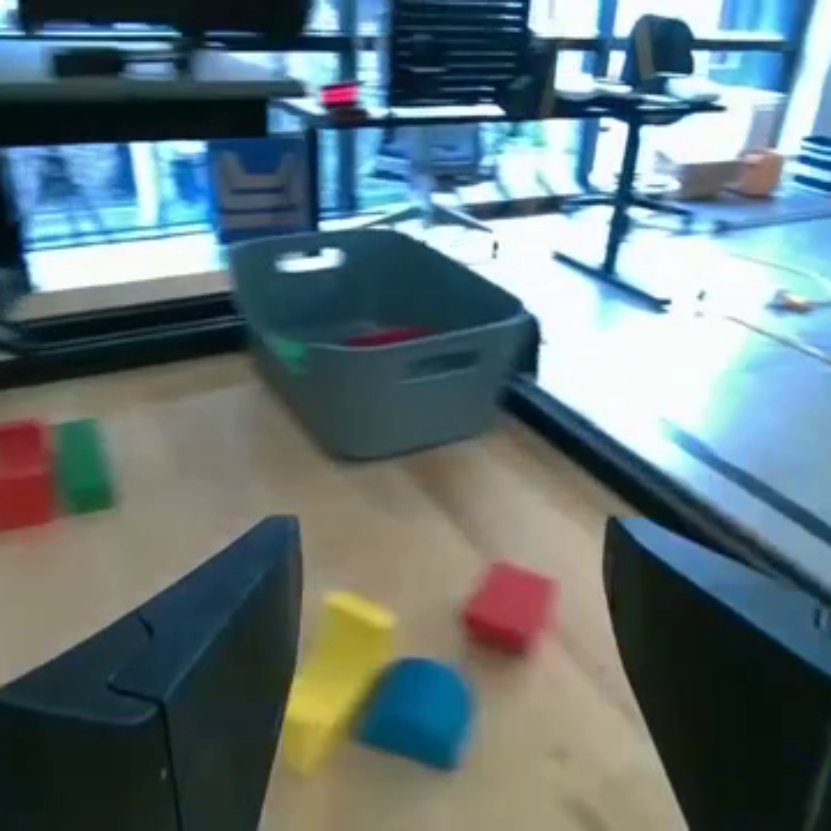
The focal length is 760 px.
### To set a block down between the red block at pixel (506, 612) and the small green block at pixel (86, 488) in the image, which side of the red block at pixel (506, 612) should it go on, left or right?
Left

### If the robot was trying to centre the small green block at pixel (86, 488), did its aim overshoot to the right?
Yes

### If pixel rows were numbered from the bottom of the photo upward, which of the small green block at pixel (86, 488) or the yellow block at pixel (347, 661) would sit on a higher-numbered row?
The small green block

